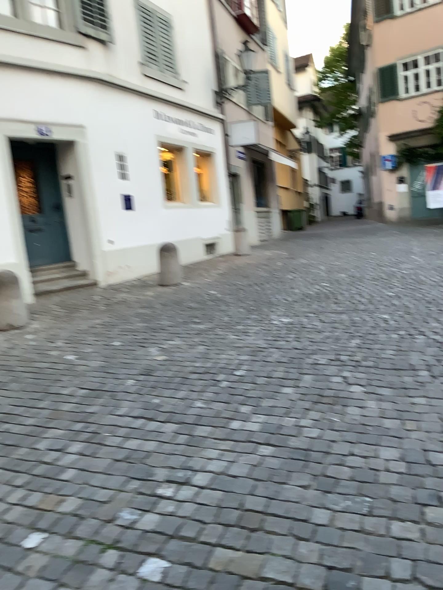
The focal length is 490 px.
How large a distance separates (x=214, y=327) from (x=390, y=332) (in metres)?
1.68

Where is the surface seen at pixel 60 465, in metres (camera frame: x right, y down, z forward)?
(-0.83, 0.92, 2.55)

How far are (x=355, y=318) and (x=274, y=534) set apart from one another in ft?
10.4

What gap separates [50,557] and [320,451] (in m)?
1.31

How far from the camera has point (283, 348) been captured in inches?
163

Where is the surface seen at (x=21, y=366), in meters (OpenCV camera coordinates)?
(-1.68, 0.66, 4.14)

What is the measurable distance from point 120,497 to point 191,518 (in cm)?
39

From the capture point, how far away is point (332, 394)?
10.3 ft

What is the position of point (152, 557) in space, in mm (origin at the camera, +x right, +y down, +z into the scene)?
(-251, 992, 1808)

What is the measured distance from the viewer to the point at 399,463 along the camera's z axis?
2312 mm

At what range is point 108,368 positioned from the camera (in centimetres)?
397

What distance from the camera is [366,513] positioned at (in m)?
1.98

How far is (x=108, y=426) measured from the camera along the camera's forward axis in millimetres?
2936

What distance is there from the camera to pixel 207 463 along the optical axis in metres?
2.44

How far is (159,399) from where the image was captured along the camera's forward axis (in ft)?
10.8

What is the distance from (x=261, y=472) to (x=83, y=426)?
1.20m

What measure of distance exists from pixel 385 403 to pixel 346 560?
1.37m

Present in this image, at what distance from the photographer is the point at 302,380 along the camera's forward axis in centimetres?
343
